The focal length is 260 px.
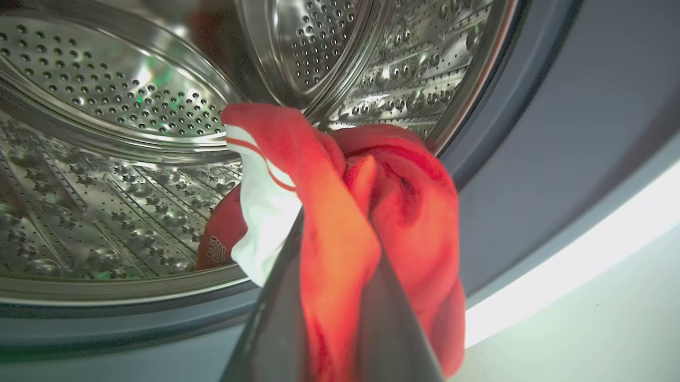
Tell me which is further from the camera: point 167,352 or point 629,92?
point 167,352

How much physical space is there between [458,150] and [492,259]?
0.07m

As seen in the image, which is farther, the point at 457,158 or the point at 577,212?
the point at 457,158

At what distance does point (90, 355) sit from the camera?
13.2 cm

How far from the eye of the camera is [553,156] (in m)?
0.12

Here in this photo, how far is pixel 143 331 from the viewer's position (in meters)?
0.16

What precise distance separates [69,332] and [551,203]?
0.26 meters

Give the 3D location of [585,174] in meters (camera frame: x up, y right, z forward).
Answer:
(0.004, 0.110, 0.113)

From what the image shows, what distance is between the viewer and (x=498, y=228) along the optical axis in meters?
0.15

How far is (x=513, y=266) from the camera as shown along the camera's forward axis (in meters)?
0.14

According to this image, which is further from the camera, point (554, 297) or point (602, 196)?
point (554, 297)

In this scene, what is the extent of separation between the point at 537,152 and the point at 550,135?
10 mm

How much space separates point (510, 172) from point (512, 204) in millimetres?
18

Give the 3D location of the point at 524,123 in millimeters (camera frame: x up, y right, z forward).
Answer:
(33, 101, 139)

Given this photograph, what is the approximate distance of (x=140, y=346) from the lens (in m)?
0.15

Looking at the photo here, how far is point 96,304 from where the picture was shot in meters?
0.15

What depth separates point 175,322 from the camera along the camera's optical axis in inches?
6.76
